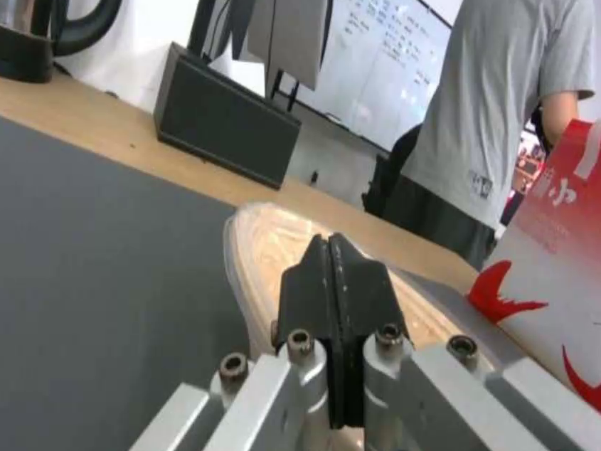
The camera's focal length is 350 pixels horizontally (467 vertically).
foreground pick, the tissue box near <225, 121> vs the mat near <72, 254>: mat
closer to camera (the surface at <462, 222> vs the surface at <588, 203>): surface at <588, 203>
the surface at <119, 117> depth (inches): 19.1
